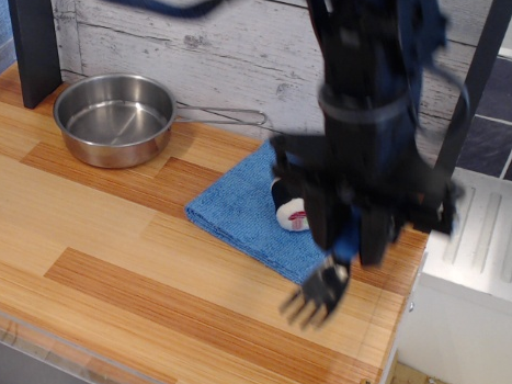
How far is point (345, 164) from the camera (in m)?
0.33
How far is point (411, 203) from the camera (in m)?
0.34
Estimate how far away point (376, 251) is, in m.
0.35
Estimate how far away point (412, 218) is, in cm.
33.3
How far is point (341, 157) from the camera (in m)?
0.33
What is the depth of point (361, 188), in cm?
34.9
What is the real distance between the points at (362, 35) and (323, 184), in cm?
9.6
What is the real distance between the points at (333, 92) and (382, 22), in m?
0.04
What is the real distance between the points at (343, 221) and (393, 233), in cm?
5.0
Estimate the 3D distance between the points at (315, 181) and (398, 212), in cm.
4.6
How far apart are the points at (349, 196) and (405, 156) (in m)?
0.04
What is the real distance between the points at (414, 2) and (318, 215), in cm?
13.3
